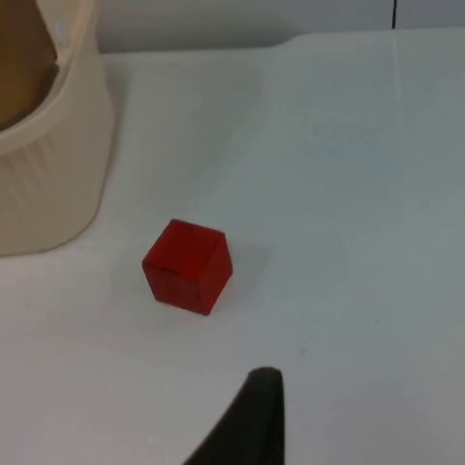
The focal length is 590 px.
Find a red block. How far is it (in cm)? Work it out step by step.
Location: (188, 265)
Edge pixels: (148, 253), (228, 278)
Span in the image = √((228 - 148)² + (278 - 253)²) = 84 px
True span ≈ 6.6 cm
Distance from the camera = focal length × true span / span in the image = 590 × 6.6 / 84 = 46.4 cm
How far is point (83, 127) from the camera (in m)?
0.498
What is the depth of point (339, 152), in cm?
56.9
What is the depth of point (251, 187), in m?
0.544
